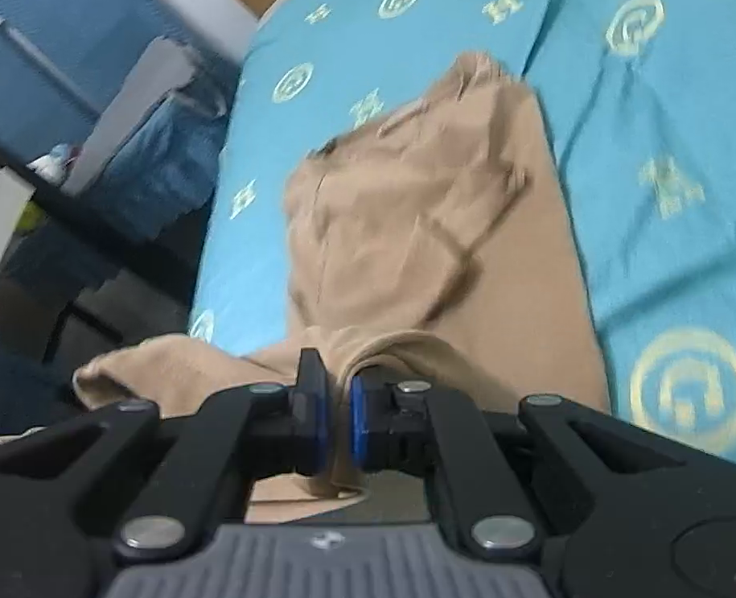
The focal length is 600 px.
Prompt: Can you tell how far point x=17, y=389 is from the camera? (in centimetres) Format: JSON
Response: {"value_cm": 123.8}

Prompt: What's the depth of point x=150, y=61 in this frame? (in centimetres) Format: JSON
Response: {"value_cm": 127.3}

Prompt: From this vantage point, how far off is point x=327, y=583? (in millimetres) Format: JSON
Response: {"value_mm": 54}

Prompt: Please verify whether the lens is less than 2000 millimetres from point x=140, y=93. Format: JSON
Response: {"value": true}

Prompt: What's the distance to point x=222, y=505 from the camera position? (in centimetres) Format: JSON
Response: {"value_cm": 6.8}

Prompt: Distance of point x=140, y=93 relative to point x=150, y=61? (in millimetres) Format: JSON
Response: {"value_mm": 106}

